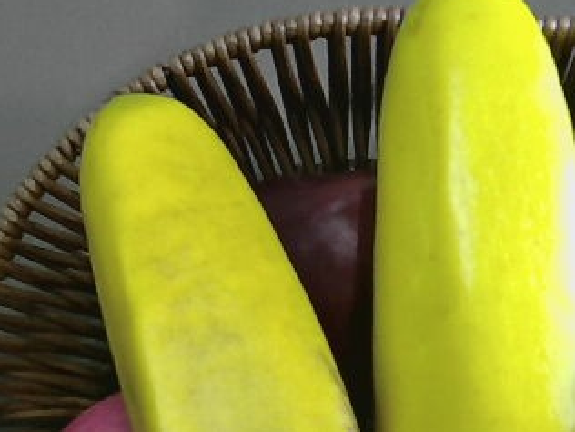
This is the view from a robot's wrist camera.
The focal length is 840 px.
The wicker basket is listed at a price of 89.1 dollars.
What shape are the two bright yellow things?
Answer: Long with rounded ends
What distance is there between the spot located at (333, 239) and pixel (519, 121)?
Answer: 5.0 cm
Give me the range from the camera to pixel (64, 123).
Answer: 26.7 cm
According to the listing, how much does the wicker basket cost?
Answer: The wicker basket costs 89.1 dollars.
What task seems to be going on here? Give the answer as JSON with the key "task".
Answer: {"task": "picking or placing produce-like items in a basket"}
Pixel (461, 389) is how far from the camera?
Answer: 14.9 cm
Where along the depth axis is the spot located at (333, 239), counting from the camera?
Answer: 19.1 cm
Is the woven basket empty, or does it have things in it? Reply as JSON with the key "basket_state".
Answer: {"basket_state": "has things in it"}
